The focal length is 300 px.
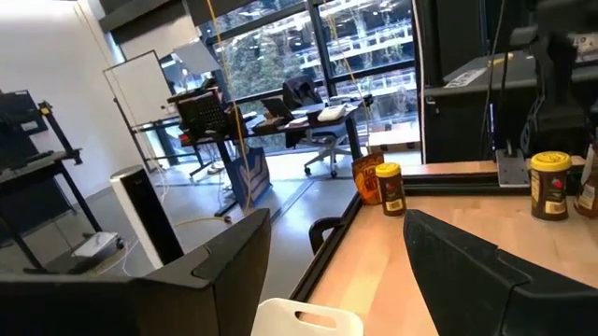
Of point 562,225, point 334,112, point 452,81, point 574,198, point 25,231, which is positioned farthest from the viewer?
point 25,231

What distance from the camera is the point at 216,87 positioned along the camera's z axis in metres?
2.256

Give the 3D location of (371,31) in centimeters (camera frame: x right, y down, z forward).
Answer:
(72.8, -146.5, 314.9)

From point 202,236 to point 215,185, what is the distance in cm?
119.6

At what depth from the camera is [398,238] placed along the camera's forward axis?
0.560 m

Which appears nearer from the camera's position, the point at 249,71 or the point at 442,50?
the point at 442,50

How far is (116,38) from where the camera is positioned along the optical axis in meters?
4.068

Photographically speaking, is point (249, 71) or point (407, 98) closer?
point (407, 98)

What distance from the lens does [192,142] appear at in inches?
98.93

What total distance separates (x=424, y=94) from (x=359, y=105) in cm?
122.7

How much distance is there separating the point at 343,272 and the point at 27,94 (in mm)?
2758

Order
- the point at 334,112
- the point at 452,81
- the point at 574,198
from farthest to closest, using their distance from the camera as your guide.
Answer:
the point at 334,112 > the point at 452,81 > the point at 574,198

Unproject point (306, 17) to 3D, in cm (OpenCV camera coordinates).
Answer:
(5.6, -168.0, 328.2)

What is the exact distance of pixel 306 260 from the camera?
78.77 inches

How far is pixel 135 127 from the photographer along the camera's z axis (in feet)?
12.837

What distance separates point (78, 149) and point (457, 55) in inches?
104.76

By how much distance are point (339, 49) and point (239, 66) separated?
1228 millimetres

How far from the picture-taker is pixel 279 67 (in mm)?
3558

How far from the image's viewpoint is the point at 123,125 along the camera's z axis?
4220mm

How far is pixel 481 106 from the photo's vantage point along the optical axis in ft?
3.014

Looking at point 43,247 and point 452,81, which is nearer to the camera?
point 452,81

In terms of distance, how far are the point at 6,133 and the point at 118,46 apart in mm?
2465

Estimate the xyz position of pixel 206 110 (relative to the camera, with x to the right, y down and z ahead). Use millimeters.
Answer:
(-732, -468, 2330)
